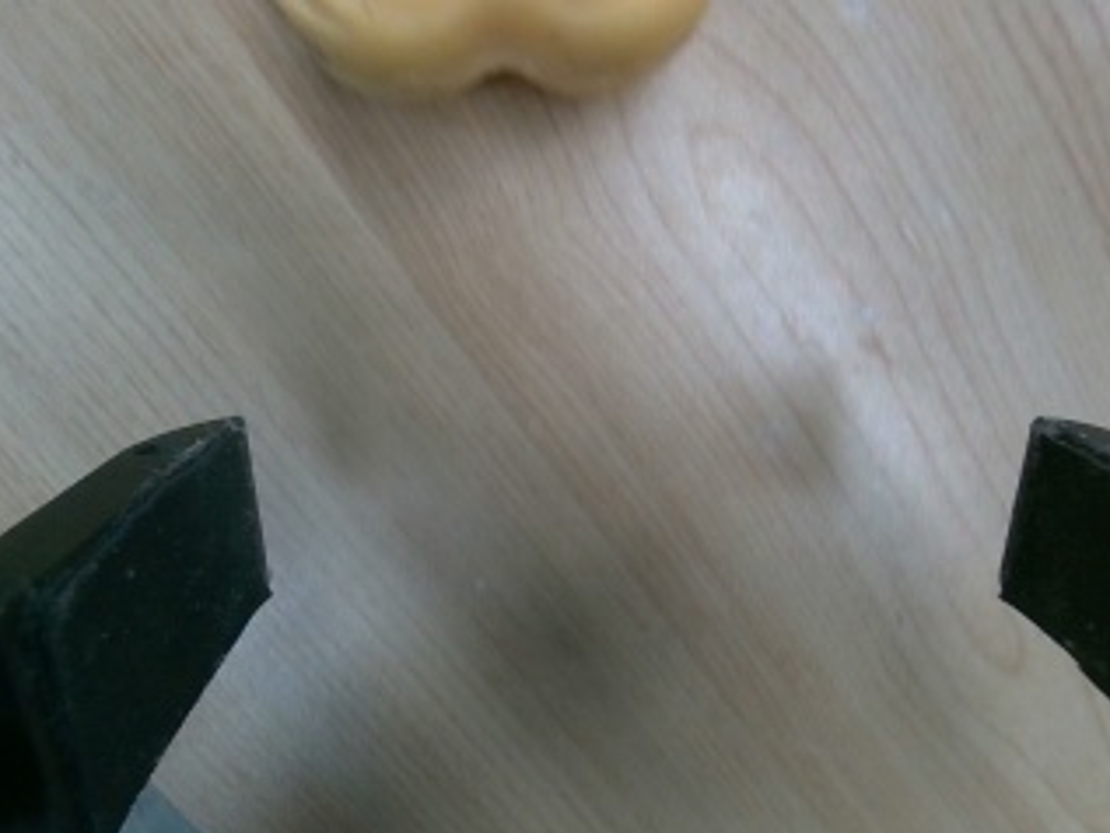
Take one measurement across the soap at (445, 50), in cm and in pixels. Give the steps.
True size ≈ 4.0 cm
Edges: (320, 50), (674, 50)
Apparent size = 674 - 320 = 354 px
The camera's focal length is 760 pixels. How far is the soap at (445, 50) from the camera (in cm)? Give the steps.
Distance = focal length × true size / apparent size = 760 × 4.0 / 354 = 8.6 cm
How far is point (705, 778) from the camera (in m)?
0.13
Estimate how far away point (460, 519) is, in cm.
11.7
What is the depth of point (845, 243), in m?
0.12
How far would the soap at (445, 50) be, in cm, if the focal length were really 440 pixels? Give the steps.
Distance = focal length × true size / apparent size = 440 × 4.0 / 354 = 5.0 cm
